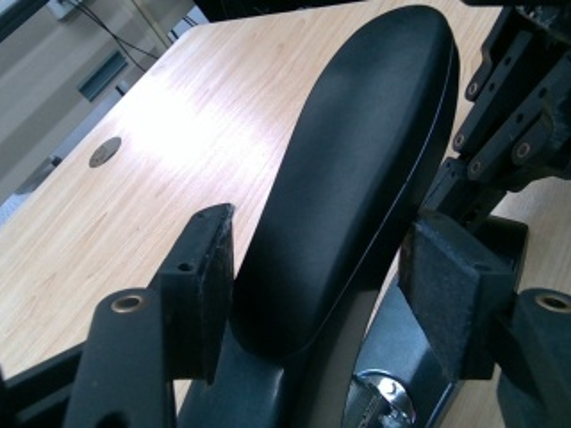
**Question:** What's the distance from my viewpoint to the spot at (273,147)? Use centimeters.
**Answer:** About 31.9 cm from the camera.

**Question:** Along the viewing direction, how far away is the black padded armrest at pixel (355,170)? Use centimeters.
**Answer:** Depth: 8.3 cm.

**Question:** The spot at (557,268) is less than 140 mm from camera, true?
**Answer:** no

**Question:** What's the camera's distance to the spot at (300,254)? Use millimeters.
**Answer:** Roughly 85 mm from the viewpoint.

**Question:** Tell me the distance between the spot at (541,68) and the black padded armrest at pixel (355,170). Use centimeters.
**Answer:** ~10.5 cm

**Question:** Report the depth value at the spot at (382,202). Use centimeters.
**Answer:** Looks like 8.1 cm.

